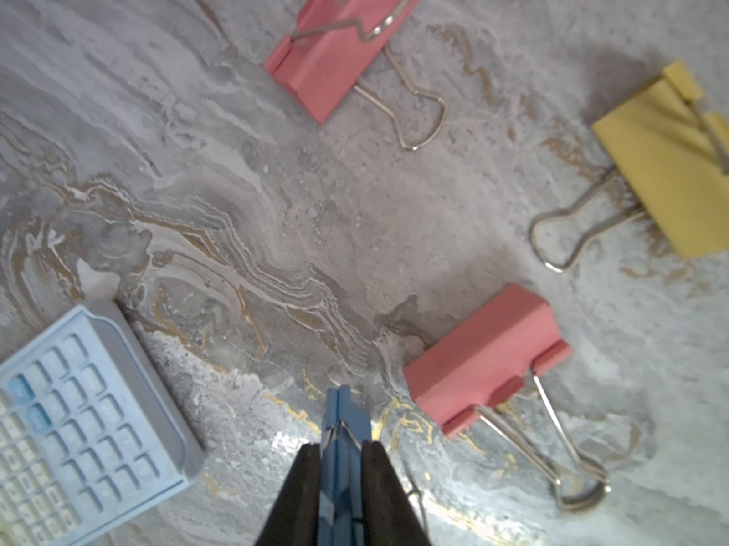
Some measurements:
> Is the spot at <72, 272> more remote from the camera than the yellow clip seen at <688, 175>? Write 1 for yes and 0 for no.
1
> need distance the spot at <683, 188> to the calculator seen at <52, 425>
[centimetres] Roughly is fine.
23 cm
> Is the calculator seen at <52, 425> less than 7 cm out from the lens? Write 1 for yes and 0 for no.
0
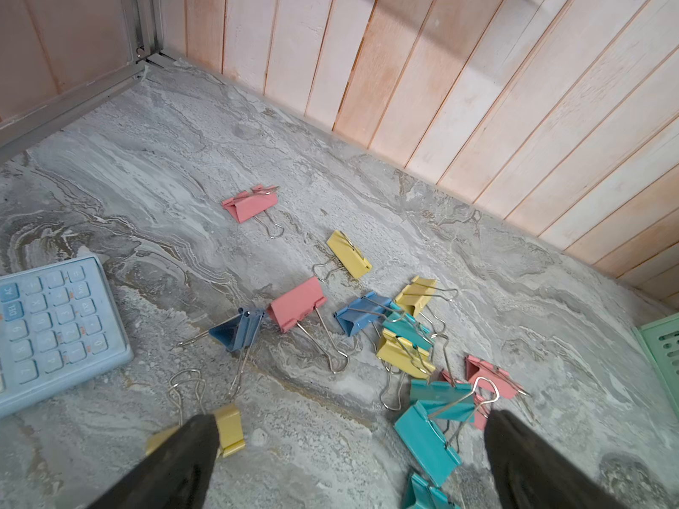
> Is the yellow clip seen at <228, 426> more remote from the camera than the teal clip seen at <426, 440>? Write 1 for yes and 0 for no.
0
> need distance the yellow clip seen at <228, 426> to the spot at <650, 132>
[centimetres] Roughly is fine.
60 cm
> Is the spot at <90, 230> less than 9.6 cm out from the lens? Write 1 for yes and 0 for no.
0
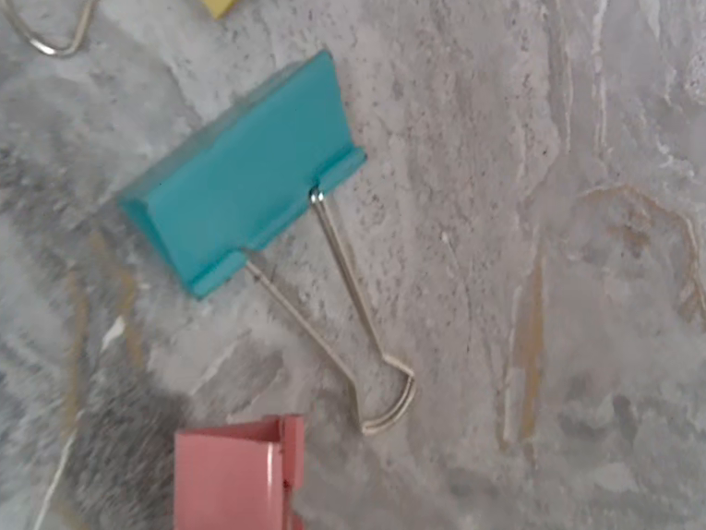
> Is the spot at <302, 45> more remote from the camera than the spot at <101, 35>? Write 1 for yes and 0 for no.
1
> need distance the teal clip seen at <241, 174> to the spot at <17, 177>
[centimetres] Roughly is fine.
5 cm
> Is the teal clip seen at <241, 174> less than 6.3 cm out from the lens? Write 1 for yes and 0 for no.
0
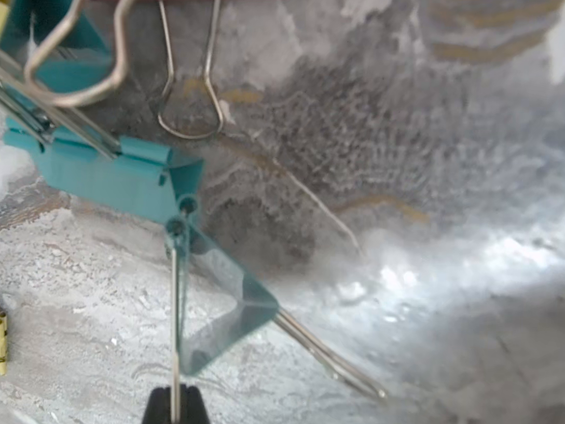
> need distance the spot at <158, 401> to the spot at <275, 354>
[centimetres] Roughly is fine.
5 cm
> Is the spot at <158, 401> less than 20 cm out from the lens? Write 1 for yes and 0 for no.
1
